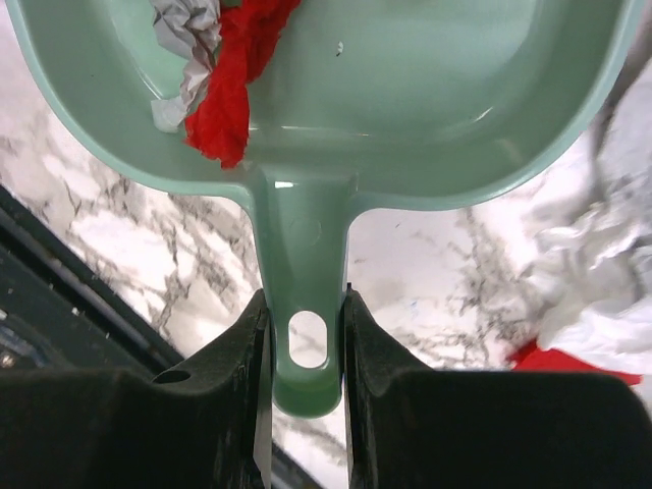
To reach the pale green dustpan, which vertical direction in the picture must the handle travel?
up
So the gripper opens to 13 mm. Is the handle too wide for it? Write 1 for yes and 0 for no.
1
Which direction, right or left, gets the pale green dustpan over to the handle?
left
